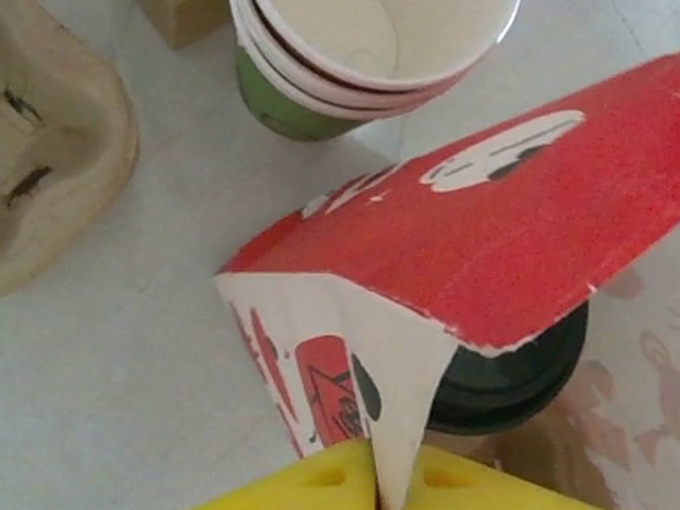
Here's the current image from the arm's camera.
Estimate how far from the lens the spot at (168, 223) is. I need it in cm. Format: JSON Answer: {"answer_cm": 31.9}
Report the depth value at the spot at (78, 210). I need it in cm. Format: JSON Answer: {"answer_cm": 25.6}
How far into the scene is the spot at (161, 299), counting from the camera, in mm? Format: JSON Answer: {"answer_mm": 318}
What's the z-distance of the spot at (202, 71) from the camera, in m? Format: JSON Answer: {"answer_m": 0.325}
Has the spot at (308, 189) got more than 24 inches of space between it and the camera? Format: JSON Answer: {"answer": false}
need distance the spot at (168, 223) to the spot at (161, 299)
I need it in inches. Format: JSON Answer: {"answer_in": 1.4}
